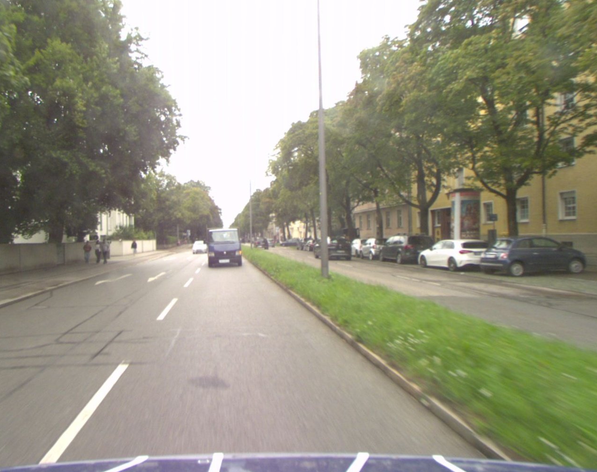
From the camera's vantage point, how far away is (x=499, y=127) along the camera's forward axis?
18950 millimetres

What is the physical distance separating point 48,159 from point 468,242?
18267mm

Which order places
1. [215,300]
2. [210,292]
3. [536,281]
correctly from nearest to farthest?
[215,300] → [210,292] → [536,281]

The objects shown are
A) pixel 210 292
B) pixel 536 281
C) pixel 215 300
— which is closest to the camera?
pixel 215 300

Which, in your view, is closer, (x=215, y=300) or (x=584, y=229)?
(x=215, y=300)

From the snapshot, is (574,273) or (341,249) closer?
(574,273)

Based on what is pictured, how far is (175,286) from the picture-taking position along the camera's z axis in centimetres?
1448

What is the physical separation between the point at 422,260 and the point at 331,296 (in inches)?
581

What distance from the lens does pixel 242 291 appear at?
43.4 ft

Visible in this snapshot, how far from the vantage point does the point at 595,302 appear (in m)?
12.3

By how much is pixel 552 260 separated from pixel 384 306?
12274 mm

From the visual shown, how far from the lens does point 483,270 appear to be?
18.7 metres

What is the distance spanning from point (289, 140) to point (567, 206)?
21.2 metres

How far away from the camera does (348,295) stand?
9.26 m

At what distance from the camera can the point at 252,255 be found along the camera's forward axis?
28.5m

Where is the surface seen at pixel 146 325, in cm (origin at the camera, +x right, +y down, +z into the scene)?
(-309, 178, 815)

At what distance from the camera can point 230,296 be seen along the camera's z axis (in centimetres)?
1190

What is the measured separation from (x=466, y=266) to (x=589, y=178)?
38.4 ft

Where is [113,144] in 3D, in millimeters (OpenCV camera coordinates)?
(-8163, -4023, 17548)

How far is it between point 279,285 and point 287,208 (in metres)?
57.5

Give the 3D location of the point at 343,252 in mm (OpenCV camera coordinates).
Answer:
(2438, 1024, 28136)

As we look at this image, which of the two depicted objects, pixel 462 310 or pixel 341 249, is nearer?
pixel 462 310

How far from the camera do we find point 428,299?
39.1 ft
